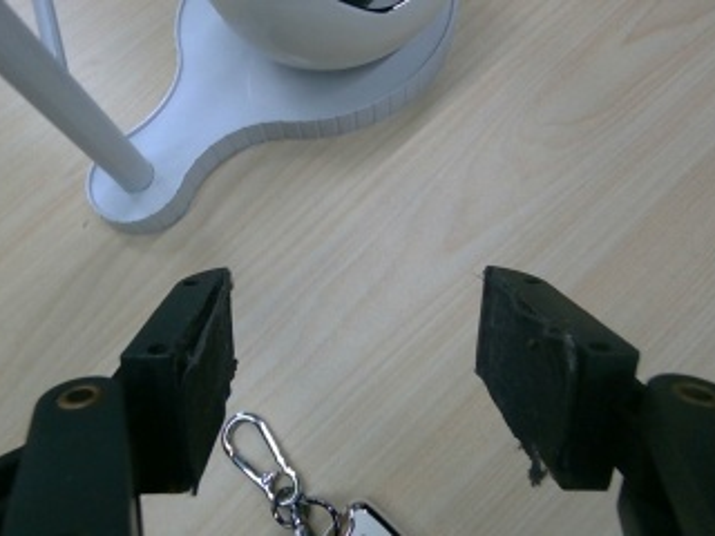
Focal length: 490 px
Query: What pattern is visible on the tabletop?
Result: A light wood grain
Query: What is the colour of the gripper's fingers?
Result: The gripper's fingers are black.
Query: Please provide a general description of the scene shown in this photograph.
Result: The photograph looks down on a light wooden surface, with two dark gripper fingers entering from the left and right. A pale base with a curved outline supports a rounded white object and a slanted rod at the top left. A shiny metal clip with rings lies near the bottom edge, attached to an item that is only partly in view.
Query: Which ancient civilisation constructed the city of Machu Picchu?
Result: The Inca civilisation
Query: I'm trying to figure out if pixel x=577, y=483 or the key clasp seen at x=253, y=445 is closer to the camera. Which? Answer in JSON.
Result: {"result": "pixel x=577, y=483"}
